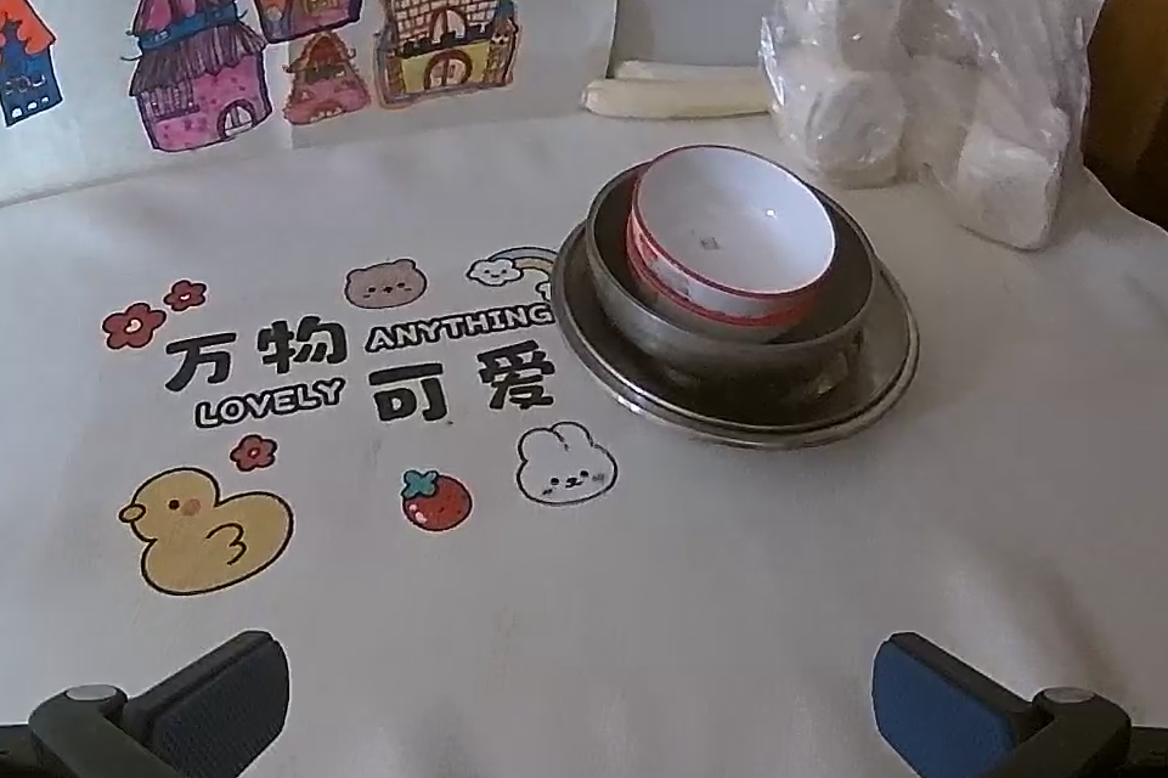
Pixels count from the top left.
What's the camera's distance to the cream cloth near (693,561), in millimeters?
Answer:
359 mm
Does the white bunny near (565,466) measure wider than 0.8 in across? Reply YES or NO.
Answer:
YES
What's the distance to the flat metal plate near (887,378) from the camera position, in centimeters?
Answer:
39 cm
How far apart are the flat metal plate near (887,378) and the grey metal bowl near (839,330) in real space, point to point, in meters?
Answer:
0.05 m
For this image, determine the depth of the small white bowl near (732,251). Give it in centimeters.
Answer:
41 cm
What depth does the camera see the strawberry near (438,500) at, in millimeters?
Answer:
369 mm
